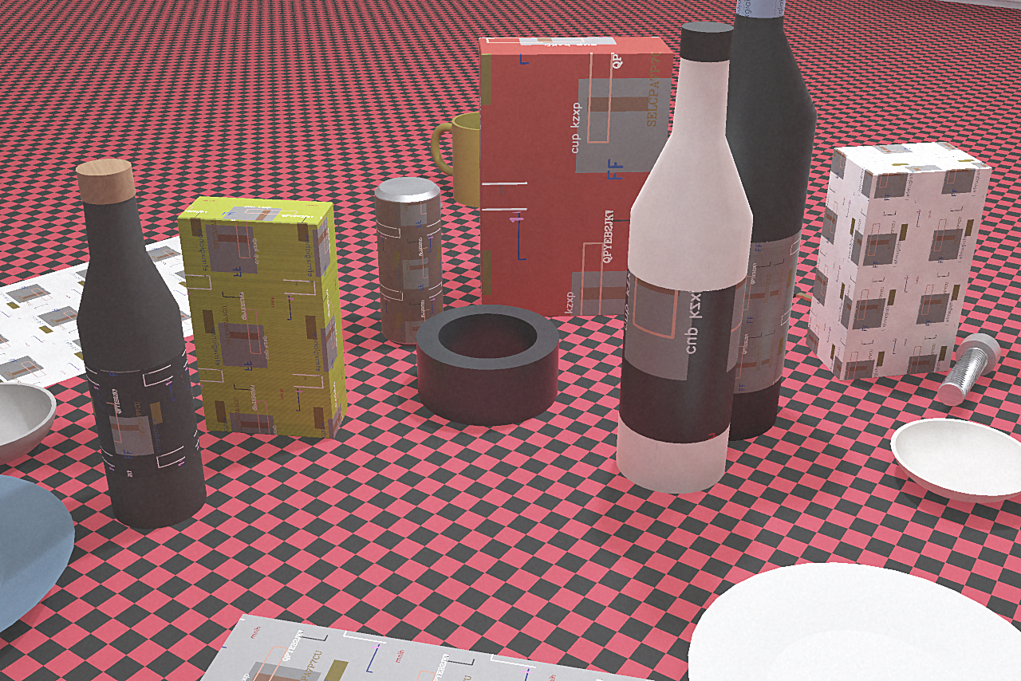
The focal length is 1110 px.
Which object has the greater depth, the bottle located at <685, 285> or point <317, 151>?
Point <317, 151>.
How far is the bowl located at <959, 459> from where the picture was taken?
About 77.7 cm.
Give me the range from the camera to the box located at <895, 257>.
About 84.0 cm.
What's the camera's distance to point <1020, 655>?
About 58.8 cm.
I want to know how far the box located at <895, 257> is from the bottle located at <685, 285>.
About 25.0 cm.
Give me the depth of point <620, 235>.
About 95.3 cm.
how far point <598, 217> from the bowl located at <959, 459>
About 34.8 cm.
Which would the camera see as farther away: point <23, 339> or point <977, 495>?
Point <23, 339>.
